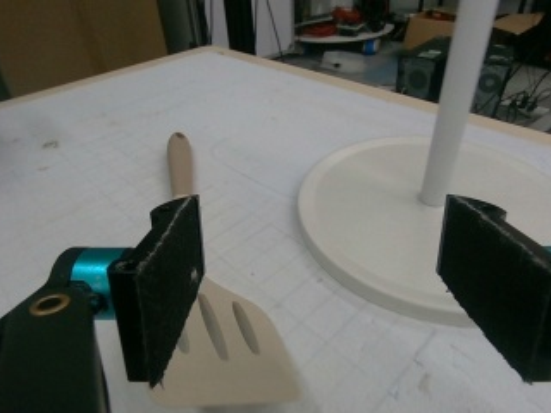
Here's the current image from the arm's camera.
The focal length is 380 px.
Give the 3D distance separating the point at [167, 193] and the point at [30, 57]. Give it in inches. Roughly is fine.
69 in.
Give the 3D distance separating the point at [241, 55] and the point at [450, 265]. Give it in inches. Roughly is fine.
25 in.
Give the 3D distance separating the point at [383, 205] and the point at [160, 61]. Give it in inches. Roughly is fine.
23 in.
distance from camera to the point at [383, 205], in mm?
281 mm.
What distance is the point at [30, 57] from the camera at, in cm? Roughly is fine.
163 cm.
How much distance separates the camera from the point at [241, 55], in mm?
671 mm.
